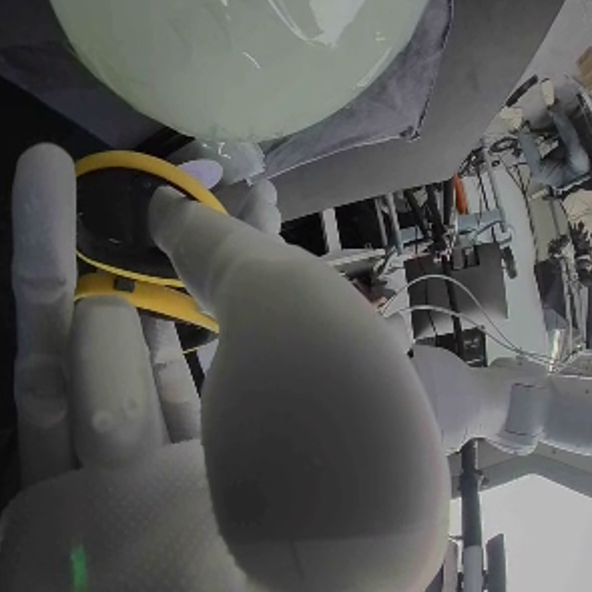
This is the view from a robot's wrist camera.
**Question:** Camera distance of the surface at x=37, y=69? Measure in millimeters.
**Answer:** 127

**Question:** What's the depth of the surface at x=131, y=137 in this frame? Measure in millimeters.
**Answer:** 272

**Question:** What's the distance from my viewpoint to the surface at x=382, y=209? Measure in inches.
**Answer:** 68.0

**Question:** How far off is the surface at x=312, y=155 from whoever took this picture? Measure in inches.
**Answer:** 17.0

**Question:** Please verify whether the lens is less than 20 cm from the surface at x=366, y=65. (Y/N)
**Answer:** Y.

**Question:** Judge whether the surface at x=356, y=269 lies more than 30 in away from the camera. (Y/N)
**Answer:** Y.

